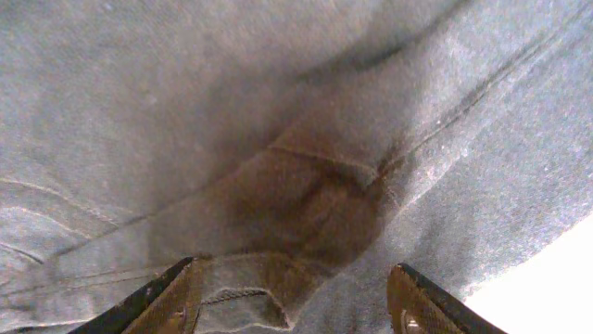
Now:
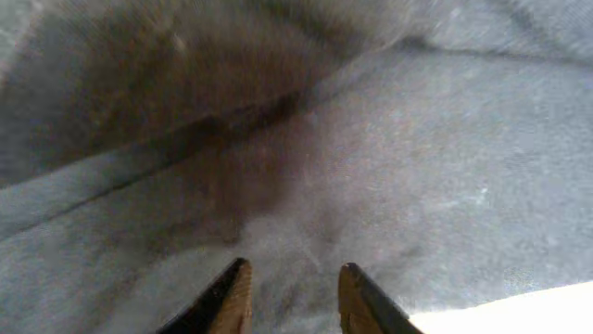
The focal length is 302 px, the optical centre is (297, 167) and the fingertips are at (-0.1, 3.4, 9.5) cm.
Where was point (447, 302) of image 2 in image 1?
[499, 263]
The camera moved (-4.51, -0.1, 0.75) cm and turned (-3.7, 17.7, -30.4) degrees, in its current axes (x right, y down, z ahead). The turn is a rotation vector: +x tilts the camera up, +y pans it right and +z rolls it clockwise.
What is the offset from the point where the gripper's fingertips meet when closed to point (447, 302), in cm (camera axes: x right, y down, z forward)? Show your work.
Same point in image 1: (499, 263)
Lens distortion: small
Without the rotation = (499, 263) rotated by (3.7, -17.7, 30.4) degrees = (327, 288)
Disparity in x = 327 - 447 = -120 px
Pixels from centre = 327 - 297 = 30 px
Depth = (focal length · move right - pixels from centre · move ahead) / disparity = (302 · (-4.51) - 30 · 0.75) / (-120) = (-1362.02 - 22.5) / (-120) = -1384.52 / (-120) = 11.5 cm
Right of the camera = (x - centre x) · depth / focal length = (447 - 297) · 11.5 / 302 = 5.7 cm
Down from the camera = (y - centre y) · depth / focal length = (302 - 167) · 11.5 / 302 = 5.1 cm
Offset = (right, down, depth) - fingertips = (5.7, 5.1, 11.5) - (-0.1, 3.4, 9.5) = (5.8, 1.7, 2.0) cm
Between the fingers? no
